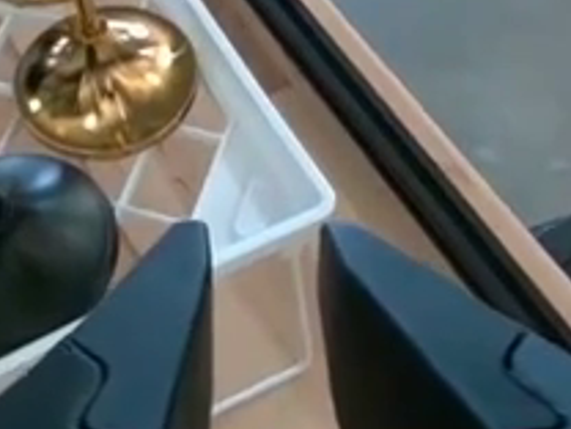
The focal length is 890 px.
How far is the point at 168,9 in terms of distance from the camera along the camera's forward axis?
12.98 inches

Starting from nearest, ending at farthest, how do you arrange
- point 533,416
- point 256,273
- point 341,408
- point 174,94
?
point 533,416
point 341,408
point 174,94
point 256,273

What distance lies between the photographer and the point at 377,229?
455 millimetres

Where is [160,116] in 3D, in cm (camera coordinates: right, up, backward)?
(-4.2, 3.3, -29.5)

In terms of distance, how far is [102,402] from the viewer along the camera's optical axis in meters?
0.065

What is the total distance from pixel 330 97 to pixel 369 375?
1.326 feet

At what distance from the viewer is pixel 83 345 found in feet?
0.242

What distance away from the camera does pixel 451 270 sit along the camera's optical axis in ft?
1.460

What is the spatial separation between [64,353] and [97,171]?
240 mm

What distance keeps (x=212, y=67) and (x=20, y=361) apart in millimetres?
122

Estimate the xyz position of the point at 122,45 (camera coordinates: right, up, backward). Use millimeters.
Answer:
(-56, 58, -301)

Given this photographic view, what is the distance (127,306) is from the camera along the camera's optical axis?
0.266ft

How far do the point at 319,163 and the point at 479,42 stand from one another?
117.2 cm

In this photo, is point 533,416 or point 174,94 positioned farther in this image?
point 174,94

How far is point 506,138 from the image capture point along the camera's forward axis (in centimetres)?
147.3

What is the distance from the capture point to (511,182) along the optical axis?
4.697 feet

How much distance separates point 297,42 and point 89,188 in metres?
0.253

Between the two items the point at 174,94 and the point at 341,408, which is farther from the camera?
the point at 174,94

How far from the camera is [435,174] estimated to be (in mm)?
454

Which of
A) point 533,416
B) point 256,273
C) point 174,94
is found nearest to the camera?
point 533,416

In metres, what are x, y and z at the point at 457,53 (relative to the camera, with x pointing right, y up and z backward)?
(0.292, 0.278, -1.556)

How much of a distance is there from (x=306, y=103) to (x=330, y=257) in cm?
39.7
